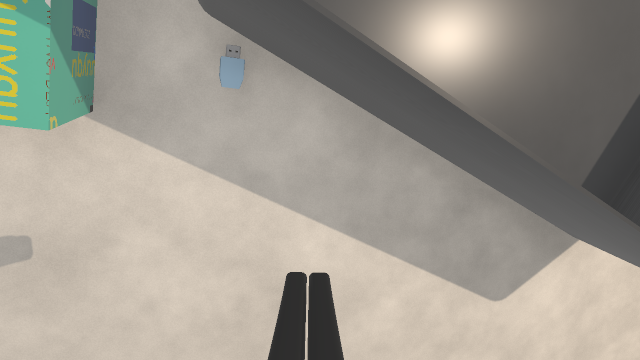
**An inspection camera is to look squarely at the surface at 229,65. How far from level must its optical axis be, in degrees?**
90

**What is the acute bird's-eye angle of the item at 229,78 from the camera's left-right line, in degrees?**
82

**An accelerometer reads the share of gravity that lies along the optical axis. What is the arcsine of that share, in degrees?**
67

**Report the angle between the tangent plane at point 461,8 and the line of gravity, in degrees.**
90

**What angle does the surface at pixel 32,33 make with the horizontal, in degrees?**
0

